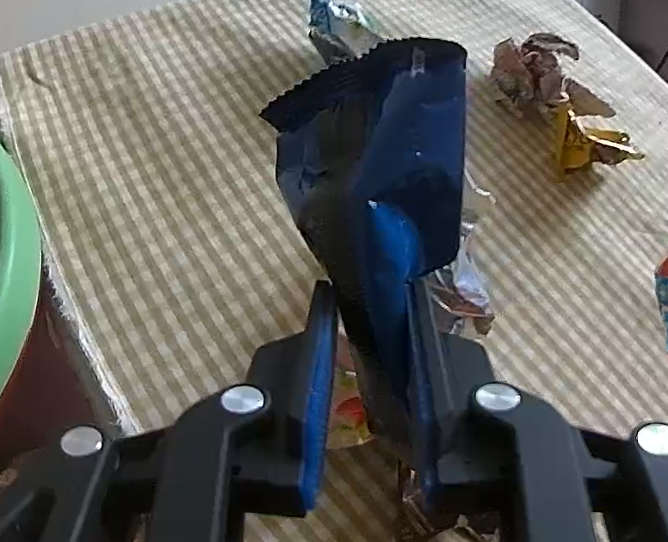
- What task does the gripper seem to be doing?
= It seems to be picking up discarded wrappers to clear them away.
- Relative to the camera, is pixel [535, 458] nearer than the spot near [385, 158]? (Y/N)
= Y.
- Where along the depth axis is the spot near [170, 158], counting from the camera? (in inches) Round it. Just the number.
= 11
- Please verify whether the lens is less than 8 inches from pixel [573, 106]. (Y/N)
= N.
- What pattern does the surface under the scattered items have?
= It has a beige and cream checked pattern.
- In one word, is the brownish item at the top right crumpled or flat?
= Crumpled
